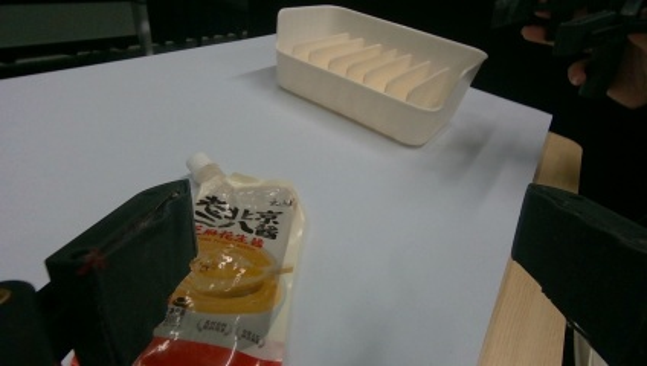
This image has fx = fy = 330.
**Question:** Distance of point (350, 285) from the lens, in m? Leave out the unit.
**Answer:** 0.215

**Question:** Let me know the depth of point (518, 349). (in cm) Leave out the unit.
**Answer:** 19.8

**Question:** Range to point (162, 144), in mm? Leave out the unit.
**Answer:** 304

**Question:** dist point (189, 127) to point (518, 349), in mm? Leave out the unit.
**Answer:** 327

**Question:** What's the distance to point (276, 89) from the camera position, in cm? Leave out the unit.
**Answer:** 44.2

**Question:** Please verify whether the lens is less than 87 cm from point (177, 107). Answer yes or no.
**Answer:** yes

